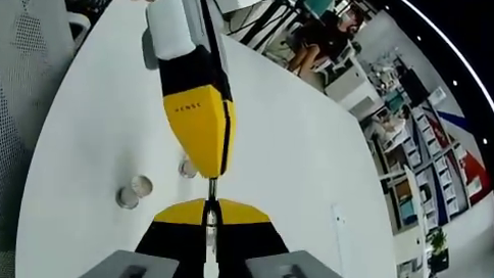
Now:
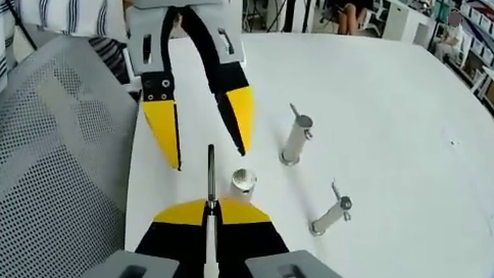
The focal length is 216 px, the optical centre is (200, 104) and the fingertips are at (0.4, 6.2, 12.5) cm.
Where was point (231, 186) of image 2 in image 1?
[130, 188]
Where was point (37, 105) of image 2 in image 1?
out of view
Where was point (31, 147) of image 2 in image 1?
out of view
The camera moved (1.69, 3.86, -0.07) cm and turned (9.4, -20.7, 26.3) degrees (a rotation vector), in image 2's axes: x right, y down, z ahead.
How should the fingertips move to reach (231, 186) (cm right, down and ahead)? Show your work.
In image 1: (130, 188)
Lens distortion: too large to triangulate
Depth by eye ≈ 16.4 cm
Right of the camera ≈ 2.5 cm
Down from the camera ≈ 6.6 cm
Offset = (right, down, depth) - fingertips = (2.5, 6.6, 16.4) - (0.4, 6.2, 12.5) = (2.1, 0.4, 3.9) cm
Between the fingers? no
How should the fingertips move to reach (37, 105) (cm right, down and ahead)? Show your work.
In image 1: out of view, so can't triangulate
Depth by eye ≈ 18.4 cm
Right of the camera ≈ -17.7 cm
Down from the camera ≈ 0.1 cm
Offset = (right, down, depth) - fingertips = (-17.7, 0.1, 18.4) - (0.4, 6.2, 12.5) = (-18.1, -6.1, 5.9) cm
Between the fingers? no
